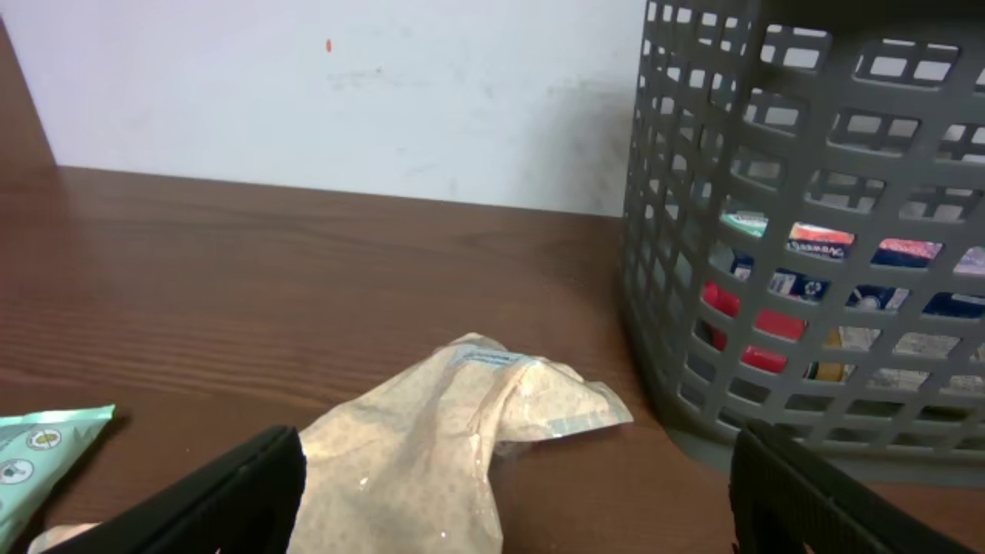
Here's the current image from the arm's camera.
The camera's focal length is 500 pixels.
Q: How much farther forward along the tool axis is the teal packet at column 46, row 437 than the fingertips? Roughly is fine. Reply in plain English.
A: To be level with the teal packet at column 46, row 437, the gripper must still advance 0.12 meters.
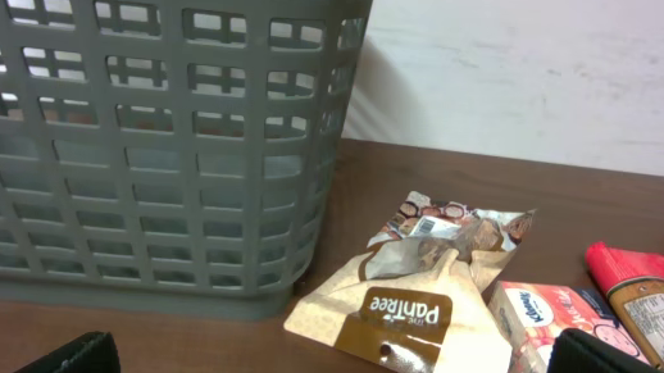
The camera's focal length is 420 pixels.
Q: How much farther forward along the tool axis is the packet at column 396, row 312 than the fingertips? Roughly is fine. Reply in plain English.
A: To be level with the packet at column 396, row 312, the gripper must still advance 0.17 meters.
